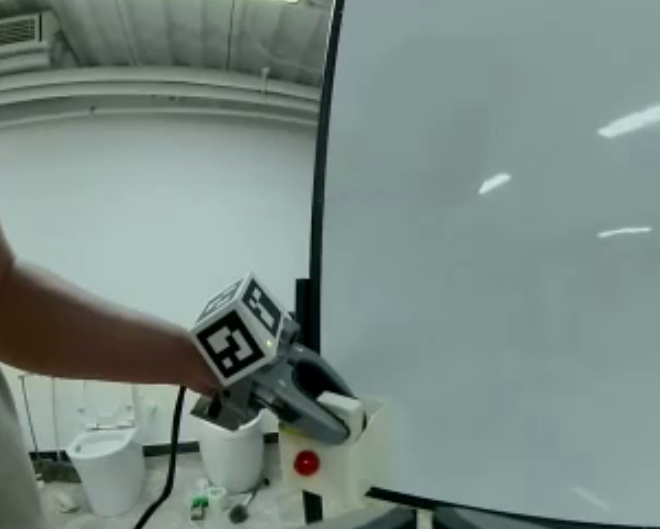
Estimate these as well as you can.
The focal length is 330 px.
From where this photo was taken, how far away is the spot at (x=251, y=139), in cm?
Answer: 265.6
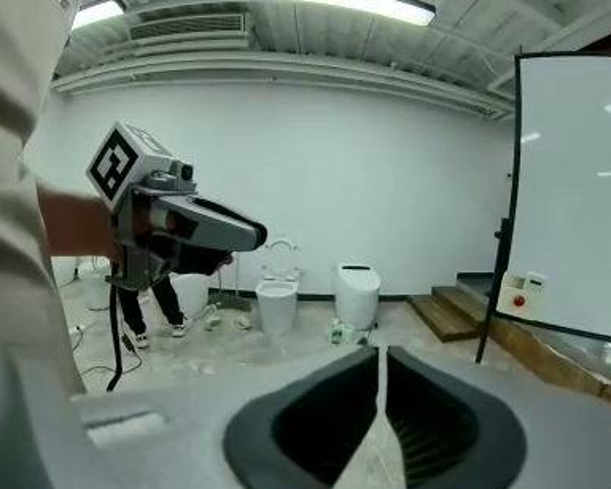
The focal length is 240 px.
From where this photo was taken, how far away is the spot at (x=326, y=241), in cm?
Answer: 271.1
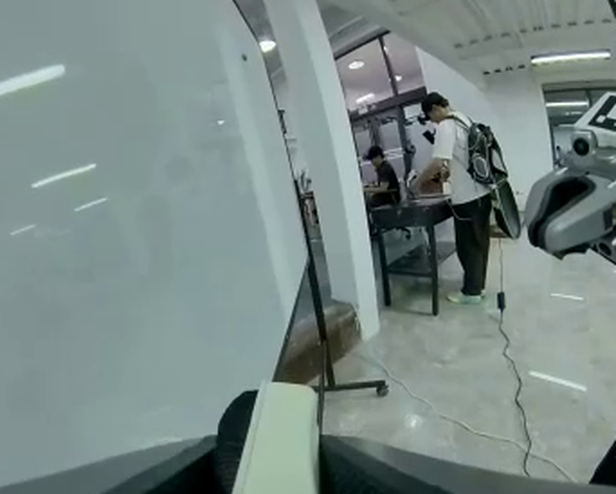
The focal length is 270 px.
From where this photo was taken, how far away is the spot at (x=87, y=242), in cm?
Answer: 11.8
